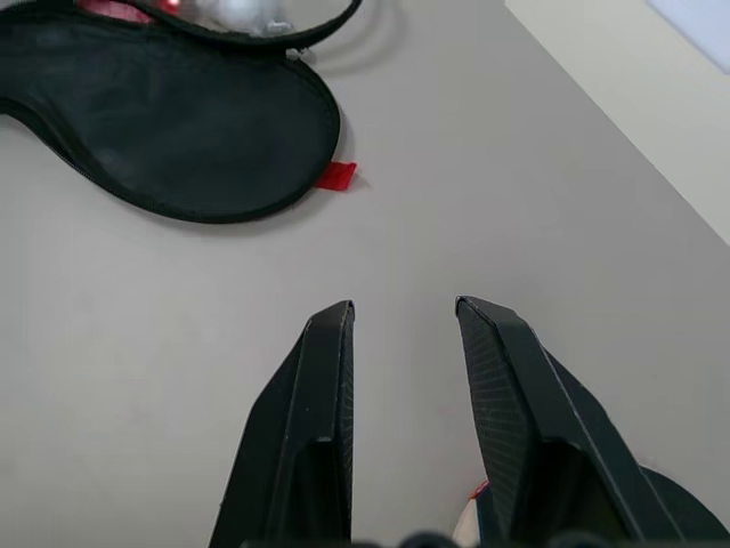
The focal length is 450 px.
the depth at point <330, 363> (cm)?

7.3

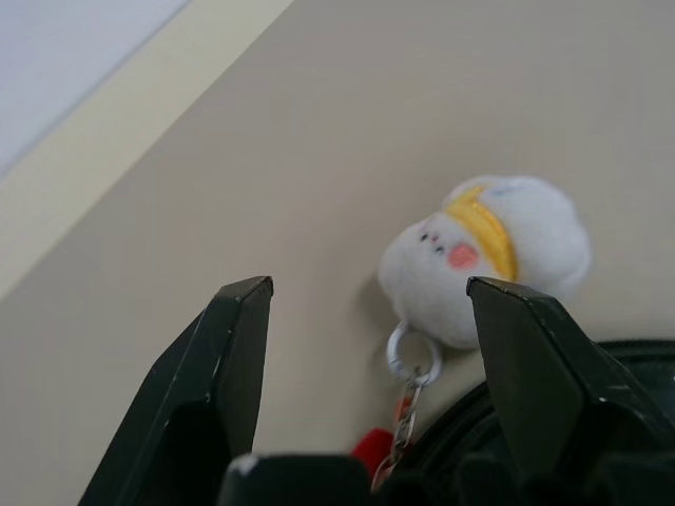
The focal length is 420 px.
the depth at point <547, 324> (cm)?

7.2

